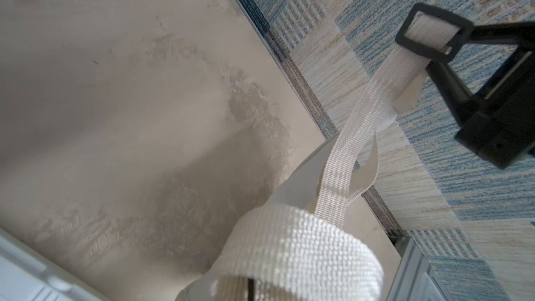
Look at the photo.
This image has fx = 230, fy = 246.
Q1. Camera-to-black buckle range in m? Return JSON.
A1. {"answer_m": 0.178}

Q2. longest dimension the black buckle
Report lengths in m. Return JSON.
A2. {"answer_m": 0.042}

